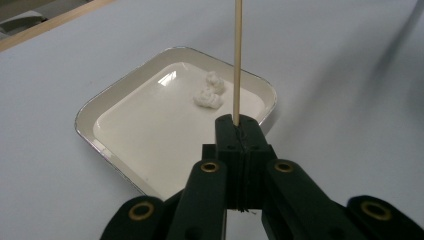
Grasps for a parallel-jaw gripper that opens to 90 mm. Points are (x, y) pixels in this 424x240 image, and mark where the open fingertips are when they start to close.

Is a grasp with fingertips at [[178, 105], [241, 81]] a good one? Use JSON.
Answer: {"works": false, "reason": "blocked"}

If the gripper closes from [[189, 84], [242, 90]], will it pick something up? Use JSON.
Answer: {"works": true}

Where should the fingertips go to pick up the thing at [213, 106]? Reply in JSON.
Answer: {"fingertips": [[179, 87], [246, 101]]}

